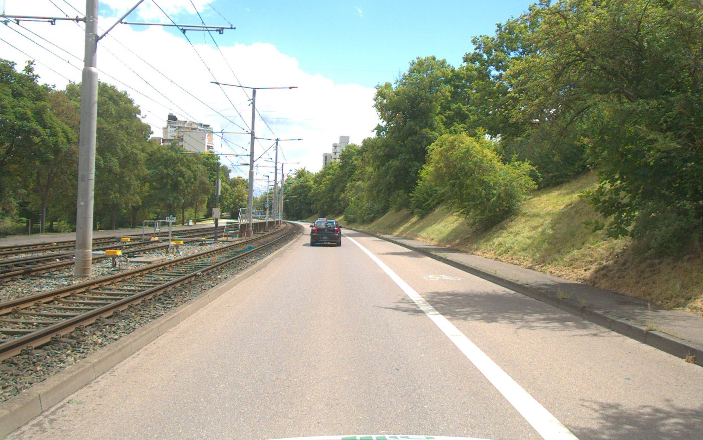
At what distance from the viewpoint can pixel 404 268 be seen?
18817 mm

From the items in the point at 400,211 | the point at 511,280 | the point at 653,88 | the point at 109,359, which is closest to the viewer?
the point at 109,359

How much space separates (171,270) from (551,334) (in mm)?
11707

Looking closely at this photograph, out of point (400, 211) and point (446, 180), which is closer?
point (446, 180)

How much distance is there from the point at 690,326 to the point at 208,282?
927 cm

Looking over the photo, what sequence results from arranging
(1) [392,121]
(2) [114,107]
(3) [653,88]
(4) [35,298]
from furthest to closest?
(1) [392,121] > (2) [114,107] > (3) [653,88] > (4) [35,298]

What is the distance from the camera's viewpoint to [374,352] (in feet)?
22.8

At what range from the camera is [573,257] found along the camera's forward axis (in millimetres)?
15728

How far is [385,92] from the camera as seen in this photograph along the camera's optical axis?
182 ft

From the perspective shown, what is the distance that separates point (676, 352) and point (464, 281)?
8.20 meters

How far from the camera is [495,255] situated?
70.3ft

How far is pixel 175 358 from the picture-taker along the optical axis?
254 inches

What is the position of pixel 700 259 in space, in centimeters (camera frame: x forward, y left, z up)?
(1115, -647, -76)

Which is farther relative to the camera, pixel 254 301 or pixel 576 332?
pixel 254 301

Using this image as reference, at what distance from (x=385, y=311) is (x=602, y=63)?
6412mm

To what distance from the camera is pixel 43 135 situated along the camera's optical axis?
2942cm

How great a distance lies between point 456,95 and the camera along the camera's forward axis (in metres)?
64.7

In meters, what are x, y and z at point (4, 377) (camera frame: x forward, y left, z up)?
(5.47, 3.26, -1.42)

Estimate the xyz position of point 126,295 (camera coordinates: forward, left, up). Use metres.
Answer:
(11.57, 4.52, -1.48)

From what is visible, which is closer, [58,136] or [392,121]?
[58,136]

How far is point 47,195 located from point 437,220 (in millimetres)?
25615

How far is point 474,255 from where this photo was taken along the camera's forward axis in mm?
23093

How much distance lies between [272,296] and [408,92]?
150 feet
